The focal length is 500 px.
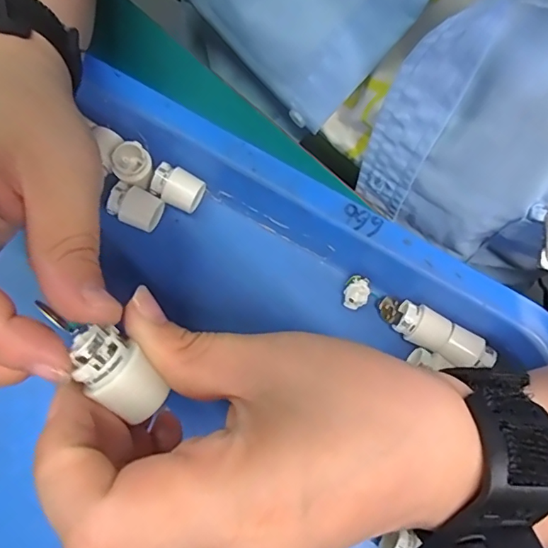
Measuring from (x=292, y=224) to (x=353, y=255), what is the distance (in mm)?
38

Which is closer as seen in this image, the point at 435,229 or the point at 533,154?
the point at 533,154

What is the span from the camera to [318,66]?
24.0 centimetres

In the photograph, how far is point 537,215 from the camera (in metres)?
0.229

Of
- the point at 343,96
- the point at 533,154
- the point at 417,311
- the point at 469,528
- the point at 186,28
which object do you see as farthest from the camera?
the point at 186,28

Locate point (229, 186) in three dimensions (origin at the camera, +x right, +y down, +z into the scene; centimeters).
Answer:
(-2.5, -4.9, 27.7)

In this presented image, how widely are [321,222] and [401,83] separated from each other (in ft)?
0.258

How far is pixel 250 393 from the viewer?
0.141 m

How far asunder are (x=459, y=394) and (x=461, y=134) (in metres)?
0.116

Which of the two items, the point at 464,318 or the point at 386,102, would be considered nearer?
the point at 386,102

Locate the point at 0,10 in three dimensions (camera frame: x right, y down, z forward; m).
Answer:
(-0.106, -0.102, 0.192)

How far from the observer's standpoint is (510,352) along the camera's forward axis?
0.877 ft

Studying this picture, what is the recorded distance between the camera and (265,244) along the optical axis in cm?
28.8

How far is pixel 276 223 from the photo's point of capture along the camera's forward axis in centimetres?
28.2

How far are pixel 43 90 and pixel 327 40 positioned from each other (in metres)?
0.128

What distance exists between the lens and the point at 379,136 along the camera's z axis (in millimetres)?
245

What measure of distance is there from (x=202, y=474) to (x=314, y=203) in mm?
172

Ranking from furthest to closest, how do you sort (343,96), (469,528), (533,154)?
(343,96) → (533,154) → (469,528)

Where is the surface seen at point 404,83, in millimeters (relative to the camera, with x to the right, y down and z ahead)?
(56, -82, 214)

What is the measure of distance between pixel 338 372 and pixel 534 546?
91 millimetres

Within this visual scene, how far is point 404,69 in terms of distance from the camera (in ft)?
0.684

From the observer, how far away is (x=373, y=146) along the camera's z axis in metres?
0.254

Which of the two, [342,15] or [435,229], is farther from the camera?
[435,229]
